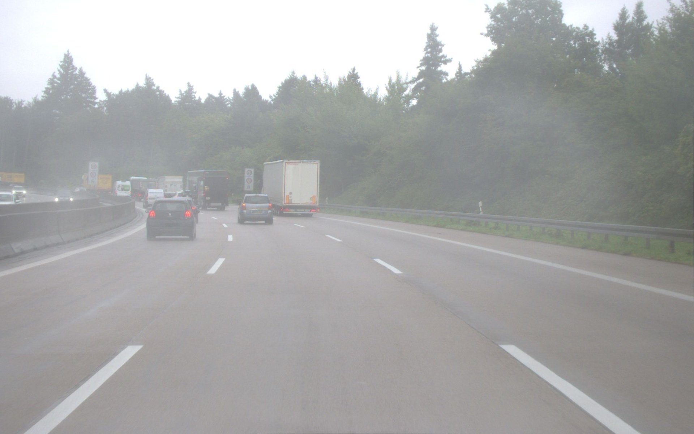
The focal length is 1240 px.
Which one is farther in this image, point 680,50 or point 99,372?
point 680,50

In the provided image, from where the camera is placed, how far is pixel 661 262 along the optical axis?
29.0 m

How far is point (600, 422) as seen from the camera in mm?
8423

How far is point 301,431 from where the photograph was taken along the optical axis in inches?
322

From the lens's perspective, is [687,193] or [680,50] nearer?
[687,193]

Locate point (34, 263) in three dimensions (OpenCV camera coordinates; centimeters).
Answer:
(-679, 110, 2710)

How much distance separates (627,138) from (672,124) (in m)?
9.32

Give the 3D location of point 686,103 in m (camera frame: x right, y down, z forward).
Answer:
(14.16, -4.46, 51.25)

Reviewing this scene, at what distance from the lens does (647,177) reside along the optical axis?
4849 cm

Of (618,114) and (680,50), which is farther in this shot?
(618,114)

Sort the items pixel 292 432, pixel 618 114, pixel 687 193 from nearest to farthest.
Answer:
pixel 292 432 → pixel 687 193 → pixel 618 114

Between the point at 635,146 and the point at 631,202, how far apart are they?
10786 mm

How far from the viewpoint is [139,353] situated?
474 inches

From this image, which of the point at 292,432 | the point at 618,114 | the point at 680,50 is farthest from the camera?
the point at 618,114

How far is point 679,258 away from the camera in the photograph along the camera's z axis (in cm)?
2967

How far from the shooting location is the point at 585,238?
4038 cm

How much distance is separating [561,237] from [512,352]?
104 ft

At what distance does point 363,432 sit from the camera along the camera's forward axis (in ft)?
26.7

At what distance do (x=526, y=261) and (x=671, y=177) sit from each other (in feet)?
57.6

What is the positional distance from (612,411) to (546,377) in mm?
1783

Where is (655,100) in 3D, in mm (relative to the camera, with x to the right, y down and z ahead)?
(13086, -4695, 52222)

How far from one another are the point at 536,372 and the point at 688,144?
41417 millimetres

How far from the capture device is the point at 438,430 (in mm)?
8067
